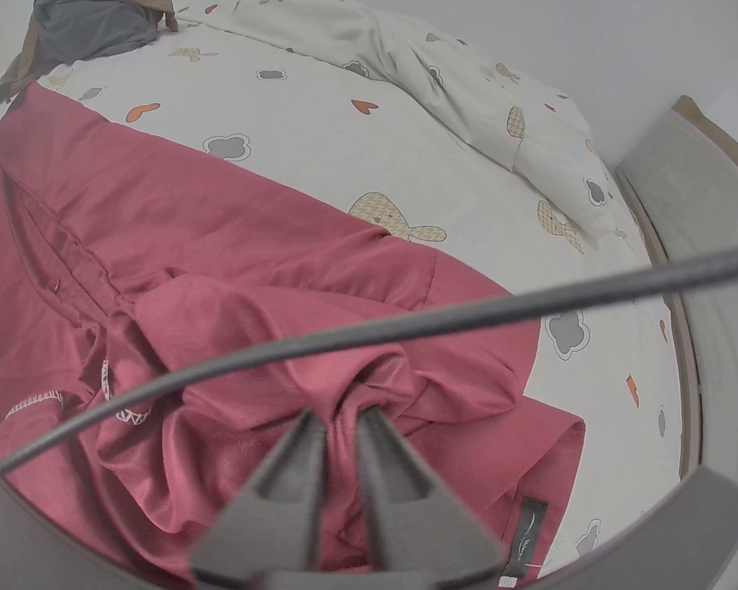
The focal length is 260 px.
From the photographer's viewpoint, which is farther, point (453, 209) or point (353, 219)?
point (453, 209)

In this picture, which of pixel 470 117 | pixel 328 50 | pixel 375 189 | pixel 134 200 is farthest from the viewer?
pixel 328 50

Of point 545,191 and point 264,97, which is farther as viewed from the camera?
point 545,191

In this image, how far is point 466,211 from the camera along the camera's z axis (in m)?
0.235

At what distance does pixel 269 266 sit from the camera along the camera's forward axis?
12.9 centimetres

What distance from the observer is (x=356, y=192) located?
0.204 metres

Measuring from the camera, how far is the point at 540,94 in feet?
1.620

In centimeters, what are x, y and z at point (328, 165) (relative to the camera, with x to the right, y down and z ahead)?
(-3.5, -11.4, 21.0)

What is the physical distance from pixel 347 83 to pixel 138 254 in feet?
1.188

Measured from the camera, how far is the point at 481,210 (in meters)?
0.245

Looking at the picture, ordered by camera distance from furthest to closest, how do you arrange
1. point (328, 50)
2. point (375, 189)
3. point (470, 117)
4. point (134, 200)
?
1. point (328, 50)
2. point (470, 117)
3. point (375, 189)
4. point (134, 200)

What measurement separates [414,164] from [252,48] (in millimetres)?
395

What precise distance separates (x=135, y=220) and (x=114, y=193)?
29 mm

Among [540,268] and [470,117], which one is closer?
[540,268]

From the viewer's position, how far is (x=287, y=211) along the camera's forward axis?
14.7cm

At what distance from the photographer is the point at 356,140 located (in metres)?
0.238

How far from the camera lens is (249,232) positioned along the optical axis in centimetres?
13.8

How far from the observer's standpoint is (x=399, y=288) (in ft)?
0.452

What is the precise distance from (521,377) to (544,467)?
0.056 metres

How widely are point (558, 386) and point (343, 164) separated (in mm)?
263

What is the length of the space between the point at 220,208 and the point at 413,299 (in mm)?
125

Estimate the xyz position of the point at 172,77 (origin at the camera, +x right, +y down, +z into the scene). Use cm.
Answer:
(-26.4, -29.3, 21.6)

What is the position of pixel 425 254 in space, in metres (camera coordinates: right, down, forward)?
(0.033, -0.023, 0.148)
